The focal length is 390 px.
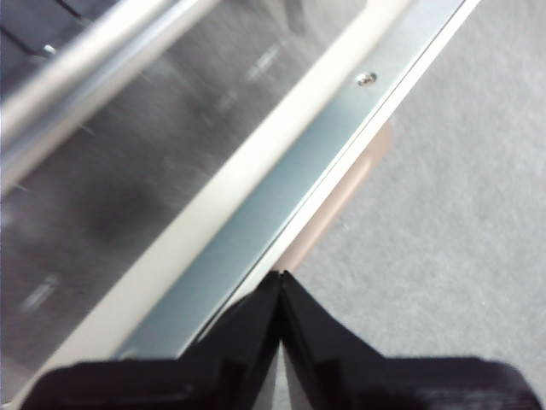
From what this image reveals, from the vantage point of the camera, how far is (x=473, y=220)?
275 millimetres

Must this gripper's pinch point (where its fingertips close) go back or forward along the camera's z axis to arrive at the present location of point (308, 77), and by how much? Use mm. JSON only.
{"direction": "forward", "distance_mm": 21}

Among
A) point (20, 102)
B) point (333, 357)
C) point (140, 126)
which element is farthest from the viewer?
point (140, 126)

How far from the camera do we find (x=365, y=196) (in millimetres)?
265

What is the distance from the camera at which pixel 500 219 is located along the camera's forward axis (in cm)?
27.9

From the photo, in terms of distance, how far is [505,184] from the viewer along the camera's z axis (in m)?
0.286

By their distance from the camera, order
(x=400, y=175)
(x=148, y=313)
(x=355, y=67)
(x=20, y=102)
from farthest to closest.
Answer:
(x=400, y=175) → (x=20, y=102) → (x=355, y=67) → (x=148, y=313)

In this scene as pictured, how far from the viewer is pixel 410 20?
0.459 feet

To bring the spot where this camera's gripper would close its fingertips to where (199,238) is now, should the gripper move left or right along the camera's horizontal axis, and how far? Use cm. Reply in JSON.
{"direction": "left", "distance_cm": 2.7}

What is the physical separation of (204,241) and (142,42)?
13.3 cm

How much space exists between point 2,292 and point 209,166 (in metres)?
0.135

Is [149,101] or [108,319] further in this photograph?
[149,101]

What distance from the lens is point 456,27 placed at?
0.451 ft

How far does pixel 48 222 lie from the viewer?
22.6cm

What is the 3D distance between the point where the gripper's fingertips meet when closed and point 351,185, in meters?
0.064

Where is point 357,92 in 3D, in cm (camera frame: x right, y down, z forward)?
(2.7, -3.9, 13.3)

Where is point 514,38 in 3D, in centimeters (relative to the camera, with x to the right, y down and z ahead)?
(19.2, -13.6, 31.7)

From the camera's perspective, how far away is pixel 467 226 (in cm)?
27.4

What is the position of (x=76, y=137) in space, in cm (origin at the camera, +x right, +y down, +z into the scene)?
(-12.4, -4.2, 23.9)

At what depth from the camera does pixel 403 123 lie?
11.13 inches

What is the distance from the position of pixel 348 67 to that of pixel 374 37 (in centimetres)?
1.6

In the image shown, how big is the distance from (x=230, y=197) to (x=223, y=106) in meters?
0.146

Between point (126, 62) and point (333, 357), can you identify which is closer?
point (333, 357)

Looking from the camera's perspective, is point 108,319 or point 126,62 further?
point 126,62

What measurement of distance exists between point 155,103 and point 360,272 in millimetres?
172

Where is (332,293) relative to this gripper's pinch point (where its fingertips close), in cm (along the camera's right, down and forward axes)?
(3.3, 2.6, 12.4)

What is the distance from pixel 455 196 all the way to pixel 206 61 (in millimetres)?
197
